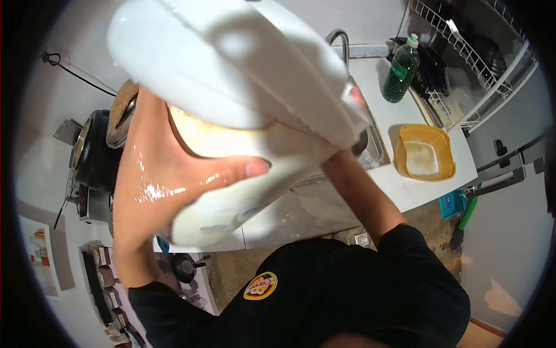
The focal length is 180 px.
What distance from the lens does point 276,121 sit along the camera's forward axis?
94 millimetres

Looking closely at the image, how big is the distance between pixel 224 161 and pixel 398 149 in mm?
471

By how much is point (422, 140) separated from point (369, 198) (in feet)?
1.139

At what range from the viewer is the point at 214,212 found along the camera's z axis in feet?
0.552

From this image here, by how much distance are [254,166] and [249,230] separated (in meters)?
0.402

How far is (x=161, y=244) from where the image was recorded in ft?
1.600

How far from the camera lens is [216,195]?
145 millimetres

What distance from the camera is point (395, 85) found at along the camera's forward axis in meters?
0.407

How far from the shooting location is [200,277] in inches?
45.89

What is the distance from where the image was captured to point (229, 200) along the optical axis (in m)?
0.154

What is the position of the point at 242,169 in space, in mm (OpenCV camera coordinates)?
(-26, -1, 106)

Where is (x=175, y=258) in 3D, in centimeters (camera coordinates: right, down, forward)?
(-96.9, 77.6, 121.2)

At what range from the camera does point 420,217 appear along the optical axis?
115.2 centimetres

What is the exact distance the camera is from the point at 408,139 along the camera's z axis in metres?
0.437

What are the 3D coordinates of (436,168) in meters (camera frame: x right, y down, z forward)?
(0.459, -0.007, 0.398)
